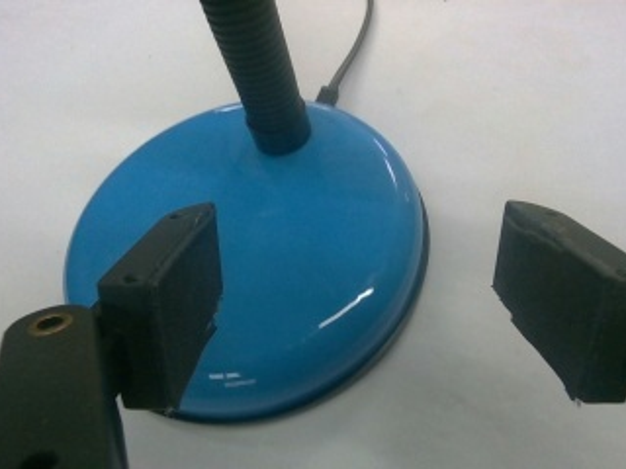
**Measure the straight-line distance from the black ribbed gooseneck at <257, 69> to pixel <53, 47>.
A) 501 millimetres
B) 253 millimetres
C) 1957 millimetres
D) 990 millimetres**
B

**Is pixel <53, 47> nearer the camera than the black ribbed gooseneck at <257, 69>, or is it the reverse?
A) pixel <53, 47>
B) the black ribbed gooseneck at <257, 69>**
B

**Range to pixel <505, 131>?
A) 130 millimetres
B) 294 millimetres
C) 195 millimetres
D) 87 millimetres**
C

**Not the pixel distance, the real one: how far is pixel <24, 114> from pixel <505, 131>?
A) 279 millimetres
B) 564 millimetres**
A

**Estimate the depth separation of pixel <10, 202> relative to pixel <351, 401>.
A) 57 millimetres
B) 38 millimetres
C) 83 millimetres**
C

